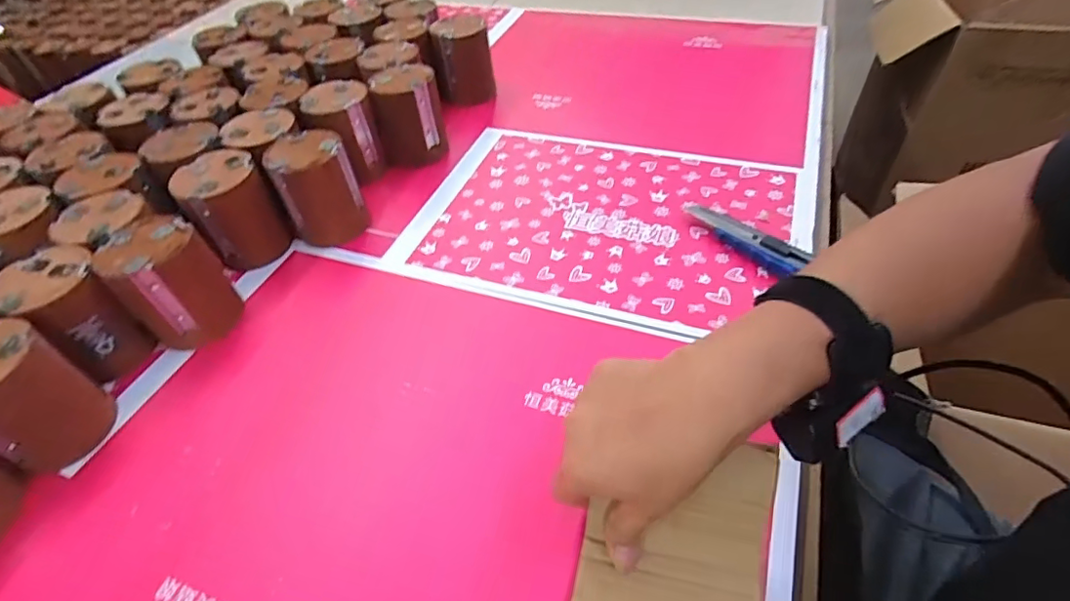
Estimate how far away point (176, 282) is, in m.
0.469
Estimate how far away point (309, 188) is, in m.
0.552
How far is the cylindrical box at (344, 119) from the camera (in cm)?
66.2
